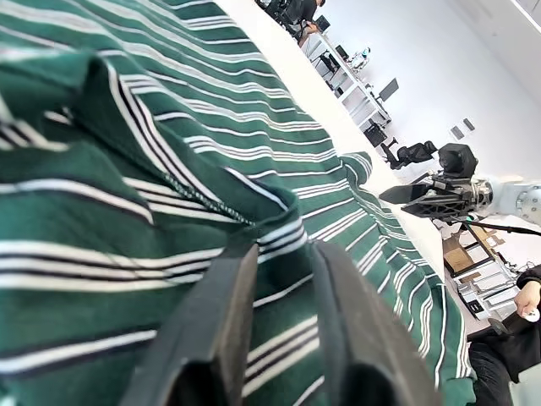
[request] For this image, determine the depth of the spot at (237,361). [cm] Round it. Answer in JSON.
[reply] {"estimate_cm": 7}
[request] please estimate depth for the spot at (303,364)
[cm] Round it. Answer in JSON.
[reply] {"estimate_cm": 12}
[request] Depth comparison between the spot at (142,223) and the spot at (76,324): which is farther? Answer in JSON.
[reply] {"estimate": "spot at (142,223)"}
